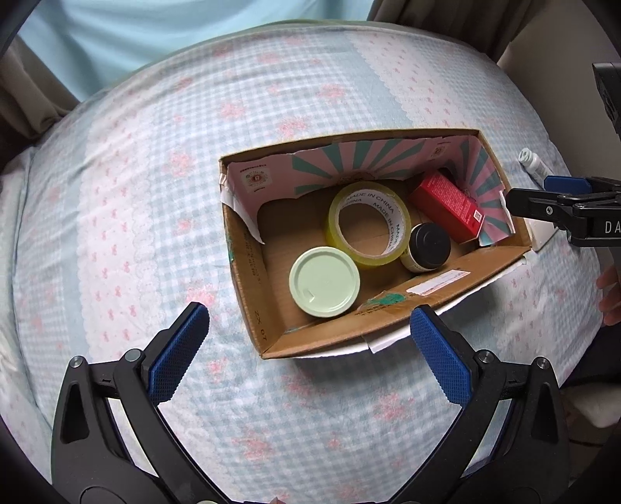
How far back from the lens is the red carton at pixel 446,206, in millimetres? 264 millimetres
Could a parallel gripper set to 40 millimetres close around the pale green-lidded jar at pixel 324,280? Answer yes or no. No
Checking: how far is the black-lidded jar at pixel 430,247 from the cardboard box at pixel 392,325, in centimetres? 11.6 centimetres
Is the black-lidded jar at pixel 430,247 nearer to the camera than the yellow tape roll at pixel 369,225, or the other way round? The black-lidded jar
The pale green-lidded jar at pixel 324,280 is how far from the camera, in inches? 9.2 inches
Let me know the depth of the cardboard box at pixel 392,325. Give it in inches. 7.0 inches
